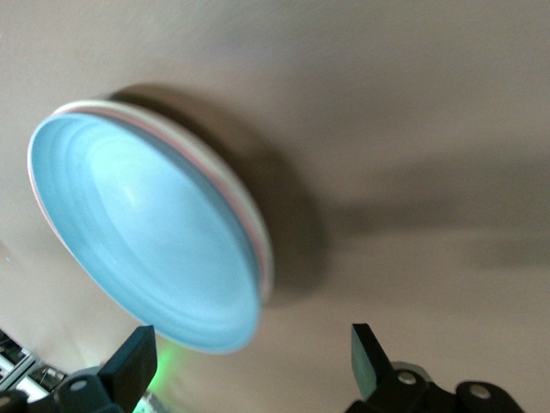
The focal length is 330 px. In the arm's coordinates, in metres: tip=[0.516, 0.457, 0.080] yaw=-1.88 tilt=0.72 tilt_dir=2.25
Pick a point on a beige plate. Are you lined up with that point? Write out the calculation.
Beige plate: pixel (267, 262)
Spot straight below the gripper: (311, 229)
Error right in the picture ≈ -0.020 m
Error up in the picture ≈ -0.018 m
Picture right, in the arm's axes = (cos(yaw), sin(yaw)) = (cos(-1.88), sin(-1.88)) = (-0.304, -0.953)
Picture up, in the arm's axes = (-sin(yaw), cos(yaw)) = (0.953, -0.304)
Move = error right × picture right + error up × picture up = -0.020 × (-0.304, -0.953) + (-0.018) × (0.953, -0.304) = (-0.011, 0.025) m
New position = tip + move = (0.516, 0.457) + (-0.011, 0.025) = (0.505, 0.482) m
Distance to move = √((-0.011)² + 0.025²) = 0.027 m
Lined up (within 0.02 m)? 0.027 ≥ 0.02, so no
